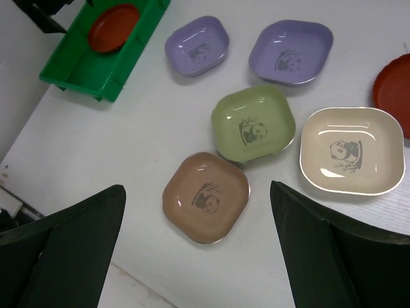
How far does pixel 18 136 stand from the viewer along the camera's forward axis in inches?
27.91

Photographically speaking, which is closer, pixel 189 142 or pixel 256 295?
pixel 256 295

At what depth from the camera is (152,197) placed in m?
0.507

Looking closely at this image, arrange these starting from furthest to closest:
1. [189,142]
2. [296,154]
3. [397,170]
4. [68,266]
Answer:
1. [189,142]
2. [296,154]
3. [397,170]
4. [68,266]

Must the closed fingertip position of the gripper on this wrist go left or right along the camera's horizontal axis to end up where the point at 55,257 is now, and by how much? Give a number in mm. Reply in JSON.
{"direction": "left", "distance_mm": 44}

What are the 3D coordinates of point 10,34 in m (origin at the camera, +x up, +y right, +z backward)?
(0.321, -0.518, -0.663)

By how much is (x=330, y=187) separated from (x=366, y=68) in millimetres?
236

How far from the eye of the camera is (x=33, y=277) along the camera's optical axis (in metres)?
0.071

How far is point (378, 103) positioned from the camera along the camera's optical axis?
0.427m

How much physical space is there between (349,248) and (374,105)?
0.455 metres

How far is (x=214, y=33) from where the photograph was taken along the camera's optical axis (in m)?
0.587

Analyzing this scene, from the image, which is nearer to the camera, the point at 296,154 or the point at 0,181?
the point at 296,154

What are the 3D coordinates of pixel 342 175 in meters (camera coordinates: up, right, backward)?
(-0.032, 0.221, -0.407)

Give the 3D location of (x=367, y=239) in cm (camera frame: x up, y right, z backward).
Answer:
(-2.2, 4.2, -6.5)

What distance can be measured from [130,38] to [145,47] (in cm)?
5.9

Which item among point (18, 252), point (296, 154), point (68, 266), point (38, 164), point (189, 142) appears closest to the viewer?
point (18, 252)

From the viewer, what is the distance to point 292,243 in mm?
111

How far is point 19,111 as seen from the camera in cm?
72.8

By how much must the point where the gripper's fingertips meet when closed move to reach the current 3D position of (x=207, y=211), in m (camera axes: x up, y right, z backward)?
(-0.081, 0.008, -0.309)

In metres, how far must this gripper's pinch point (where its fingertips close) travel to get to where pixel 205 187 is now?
0.329

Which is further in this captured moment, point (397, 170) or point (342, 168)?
point (342, 168)

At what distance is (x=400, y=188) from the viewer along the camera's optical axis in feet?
1.241

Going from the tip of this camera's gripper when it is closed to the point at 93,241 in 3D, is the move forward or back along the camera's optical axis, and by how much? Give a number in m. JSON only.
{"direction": "back", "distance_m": 0.042}

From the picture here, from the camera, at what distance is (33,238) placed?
0.073 meters

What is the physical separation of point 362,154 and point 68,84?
0.658 metres

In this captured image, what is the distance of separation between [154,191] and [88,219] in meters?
0.413

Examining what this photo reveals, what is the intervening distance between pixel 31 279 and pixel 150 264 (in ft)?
1.402
